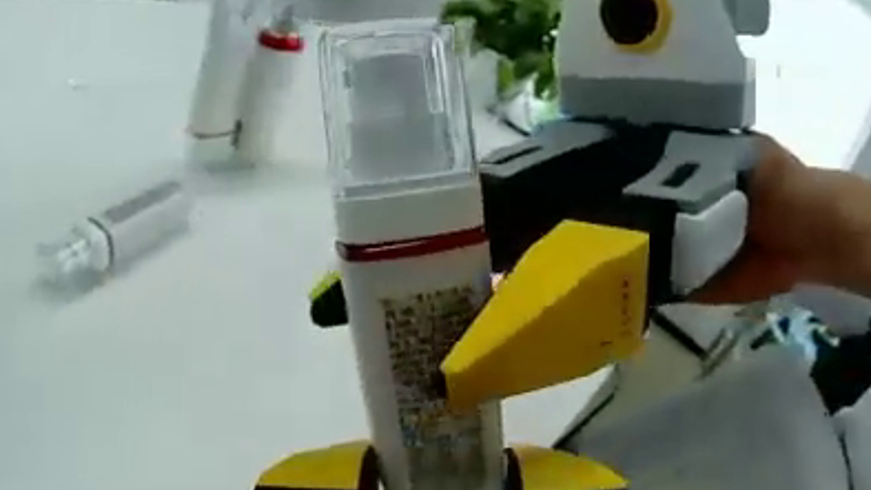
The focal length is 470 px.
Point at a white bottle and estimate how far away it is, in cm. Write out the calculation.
Pixel: (415, 251)
Opposite edges: (347, 295), (488, 281)
Span in the image = √((488 - 347)² + (295 - 281)²) = 142 px
Physical span ≈ 2.6 cm
Depth = focal length × physical span / span in the image = 470 × 2.6 / 142 = 8.6 cm
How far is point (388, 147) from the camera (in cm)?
8.0
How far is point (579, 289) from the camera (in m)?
0.080
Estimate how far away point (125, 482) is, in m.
0.152
